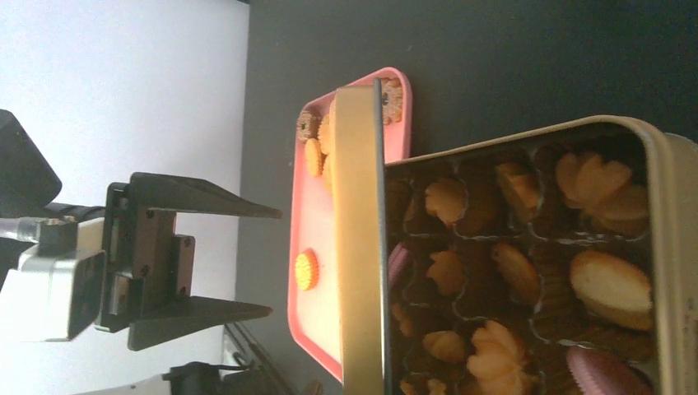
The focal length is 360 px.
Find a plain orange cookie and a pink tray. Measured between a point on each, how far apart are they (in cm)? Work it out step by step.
Plain orange cookie: pixel (306, 267), depth ≈ 43.5 cm
Pink tray: pixel (314, 304), depth ≈ 43.6 cm
Gap in the image plane ≈ 4.6 cm
Depth gap = 43.6 − 43.5 = 0.1 cm
Straight-line distance = √(gap in the image plane² + depth gap²) = √(4.6² + 0.1²) = 4.6 cm
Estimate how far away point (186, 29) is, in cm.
77.1
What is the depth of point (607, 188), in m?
0.14
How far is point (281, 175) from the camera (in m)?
0.56
